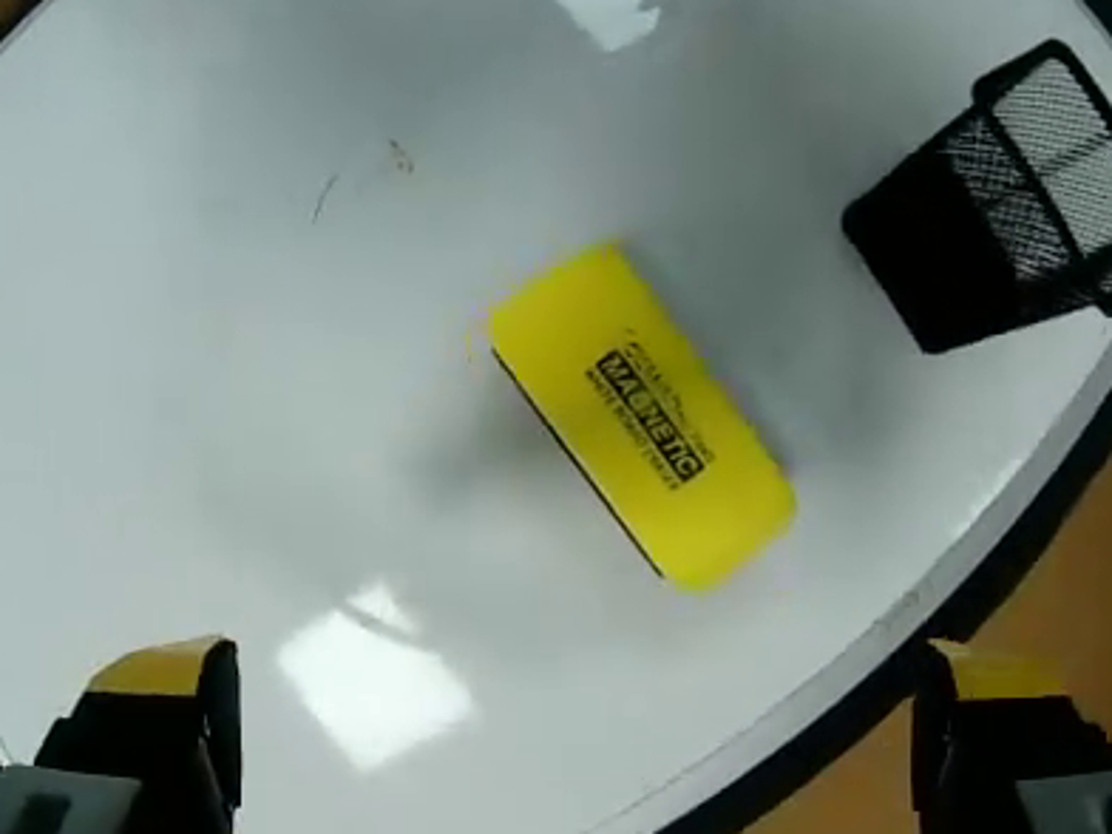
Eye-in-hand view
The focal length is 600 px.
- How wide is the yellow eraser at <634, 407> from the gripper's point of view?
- roughly 4.9 cm
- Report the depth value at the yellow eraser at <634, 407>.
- roughly 17.9 cm
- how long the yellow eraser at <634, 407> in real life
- roughly 10.9 cm
